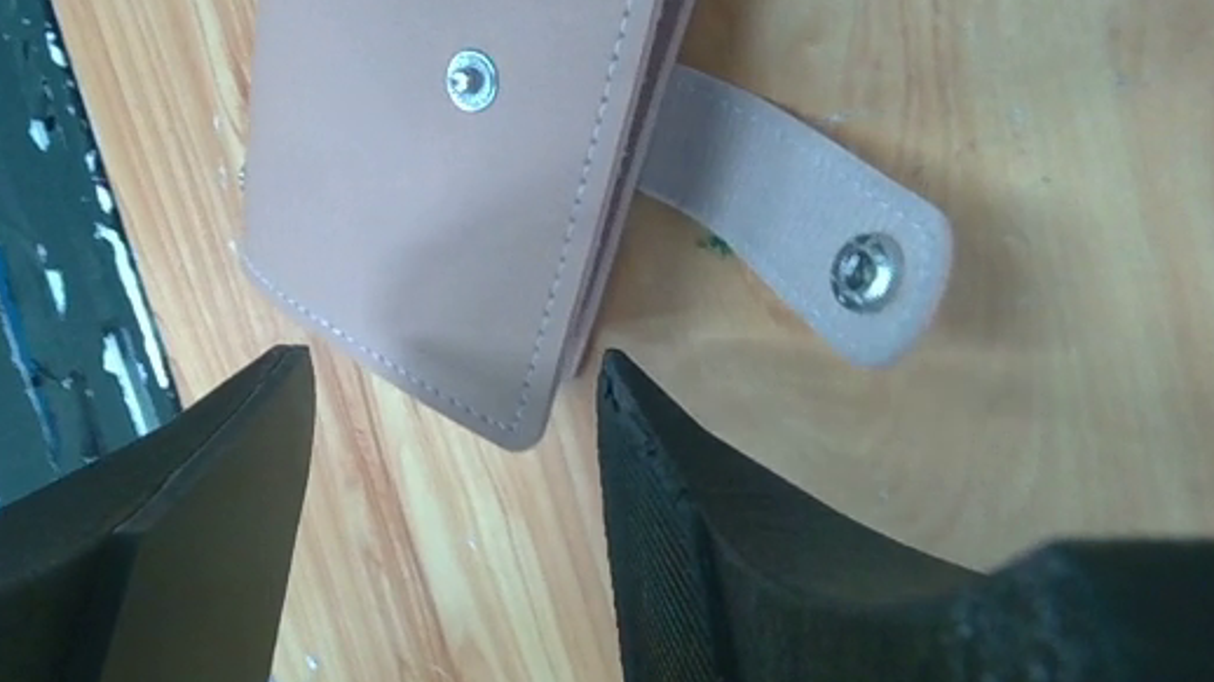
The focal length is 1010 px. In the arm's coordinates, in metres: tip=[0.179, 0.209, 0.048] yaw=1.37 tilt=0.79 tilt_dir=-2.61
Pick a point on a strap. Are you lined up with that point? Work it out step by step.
Strap: pixel (842, 242)
Spot straight below the gripper: (472, 354)
Gap right in the picture ≈ 0.051 m
Gap up in the picture ≈ 0.025 m
Picture right, in the arm's axes = (cos(yaw), sin(yaw)) = (cos(1.37), sin(1.37)) = (0.199, 0.980)
Picture up, in the arm's axes = (-sin(yaw), cos(yaw)) = (-0.980, 0.199)
Move = gap right · picture right + gap up · picture up = 0.051 · (0.199, 0.980) + 0.025 · (-0.980, 0.199) = (-0.014, 0.055) m
Target = tip + move = (0.179, 0.209) + (-0.014, 0.055) = (0.165, 0.264) m
Distance to move = √((-0.014)² + 0.055²) = 0.057 m
Lined up (within 0.02 m)? 0.057 ≥ 0.02, so no
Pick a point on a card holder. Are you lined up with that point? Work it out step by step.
Card holder: pixel (469, 108)
Spot straight below the gripper: (472, 354)
Gap right in the picture ≈ -0.002 m
Gap up in the picture ≈ 0.036 m
Picture right, in the arm's axes = (cos(yaw), sin(yaw)) = (cos(1.37), sin(1.37)) = (0.199, 0.980)
Picture up, in the arm's axes = (-sin(yaw), cos(yaw)) = (-0.980, 0.199)
Move = gap right · picture right + gap up · picture up = -0.002 · (0.199, 0.980) + 0.036 · (-0.980, 0.199) = (-0.036, 0.005) m
Target = tip + move = (0.179, 0.209) + (-0.036, 0.005) = (0.143, 0.214) m
Distance to move = √((-0.036)² + 0.005²) = 0.036 m
Lined up (within 0.02 m)? 0.036 ≥ 0.02, so no
